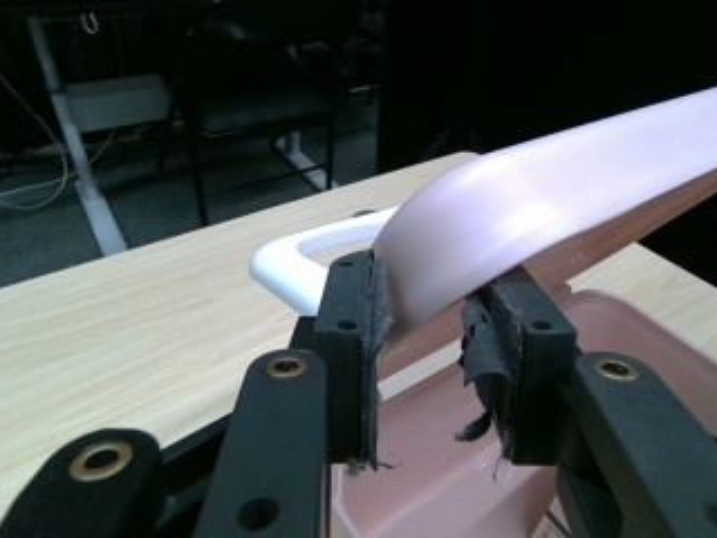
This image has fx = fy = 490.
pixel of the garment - no garment in this image
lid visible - 1
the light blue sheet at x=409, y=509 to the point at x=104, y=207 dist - not in the image
